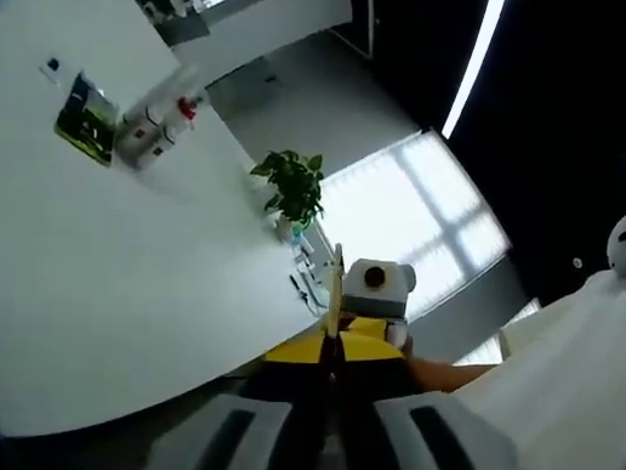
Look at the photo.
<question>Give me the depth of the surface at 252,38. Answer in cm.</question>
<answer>216.3 cm.</answer>
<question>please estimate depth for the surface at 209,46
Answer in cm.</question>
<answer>200.4 cm.</answer>
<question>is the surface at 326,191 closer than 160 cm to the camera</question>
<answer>No.</answer>
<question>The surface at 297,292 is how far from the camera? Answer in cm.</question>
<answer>103.1 cm.</answer>
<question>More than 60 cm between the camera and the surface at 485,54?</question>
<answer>Yes.</answer>
